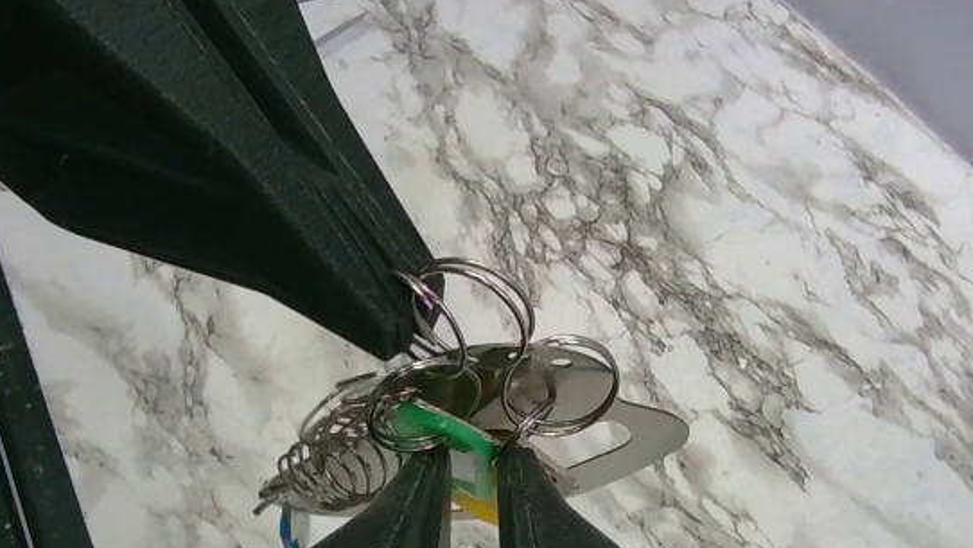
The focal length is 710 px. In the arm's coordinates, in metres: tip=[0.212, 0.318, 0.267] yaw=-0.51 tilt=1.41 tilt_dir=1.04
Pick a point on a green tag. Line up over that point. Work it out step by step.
Green tag: pixel (473, 448)
Where the gripper would land: (476, 465)
Offset right in the picture ≈ -0.001 m
Offset up in the picture ≈ 0.002 m
Picture right, in the arm's axes = (cos(yaw), sin(yaw)) = (cos(-0.51), sin(-0.51)) = (0.873, -0.488)
Picture up, in the arm's axes = (-sin(yaw), cos(yaw)) = (0.488, 0.873)
Move = offset right × picture right + offset up × picture up = -0.001 × (0.873, -0.488) + 0.002 × (0.488, 0.873) = (0.000, 0.002) m
Target = tip + move = (0.212, 0.318) + (0.000, 0.002) = (0.212, 0.320) m
Distance to move = √(0.000² + 0.002²) = 0.002 m
Lined up before moving (within 0.02 m)? 0.002 < 0.02, so yes
